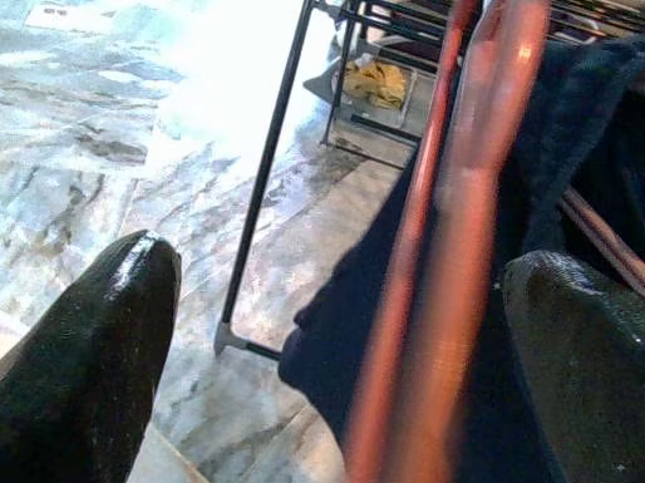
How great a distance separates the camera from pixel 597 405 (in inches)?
2.96

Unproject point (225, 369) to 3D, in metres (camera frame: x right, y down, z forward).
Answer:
(-0.162, 0.213, 0.836)

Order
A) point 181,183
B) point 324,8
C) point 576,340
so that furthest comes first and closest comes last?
point 181,183 → point 324,8 → point 576,340

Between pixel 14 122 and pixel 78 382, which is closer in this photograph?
pixel 78 382

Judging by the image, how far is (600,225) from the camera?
0.18 m

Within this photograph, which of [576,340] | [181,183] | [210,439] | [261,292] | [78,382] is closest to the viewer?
[78,382]

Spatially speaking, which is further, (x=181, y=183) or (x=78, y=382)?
(x=181, y=183)

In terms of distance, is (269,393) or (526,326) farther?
(269,393)

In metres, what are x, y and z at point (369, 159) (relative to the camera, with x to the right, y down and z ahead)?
(0.113, -0.198, 1.261)

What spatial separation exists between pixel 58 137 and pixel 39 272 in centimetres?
37.8

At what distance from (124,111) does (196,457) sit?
84.4 centimetres

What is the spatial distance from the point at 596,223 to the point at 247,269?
0.83m

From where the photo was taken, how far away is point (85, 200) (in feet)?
3.33

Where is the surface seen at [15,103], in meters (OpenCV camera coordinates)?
(-0.713, -0.320, 1.165)

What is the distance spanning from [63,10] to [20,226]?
0.84 metres

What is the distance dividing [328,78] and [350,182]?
31.3 cm

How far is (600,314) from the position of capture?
77 mm

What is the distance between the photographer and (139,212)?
101.9 cm

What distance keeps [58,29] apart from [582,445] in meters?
1.65

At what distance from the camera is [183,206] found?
105.2 centimetres

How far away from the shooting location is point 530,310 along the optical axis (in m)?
0.10

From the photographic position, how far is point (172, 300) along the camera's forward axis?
0.310 ft

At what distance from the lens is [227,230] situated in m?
1.03
